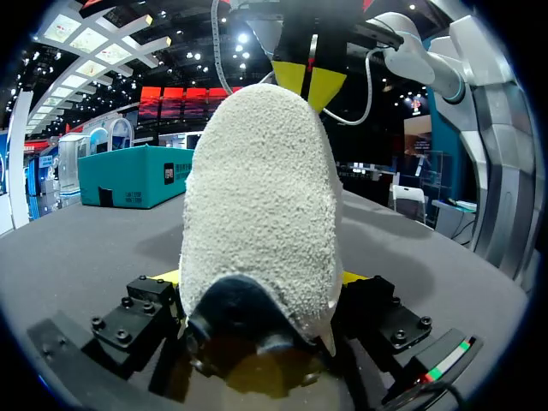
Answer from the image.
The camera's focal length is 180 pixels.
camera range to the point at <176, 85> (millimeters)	4064
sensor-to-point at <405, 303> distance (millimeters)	103
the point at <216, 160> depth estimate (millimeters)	57
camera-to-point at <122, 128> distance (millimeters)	3894
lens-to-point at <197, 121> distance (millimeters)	4490
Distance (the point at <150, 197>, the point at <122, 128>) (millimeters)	6026
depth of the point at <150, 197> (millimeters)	343
